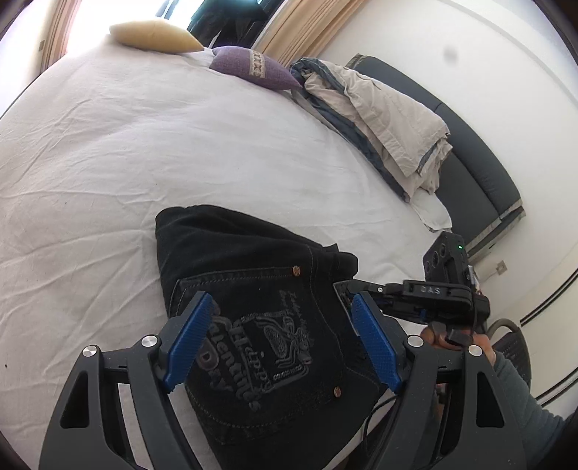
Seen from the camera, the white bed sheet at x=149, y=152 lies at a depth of 26 centimeters.
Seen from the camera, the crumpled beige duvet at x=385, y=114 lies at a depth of 90 centimeters.
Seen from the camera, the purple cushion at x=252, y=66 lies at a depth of 77 centimeters.
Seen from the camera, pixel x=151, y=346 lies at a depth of 6 centimeters.
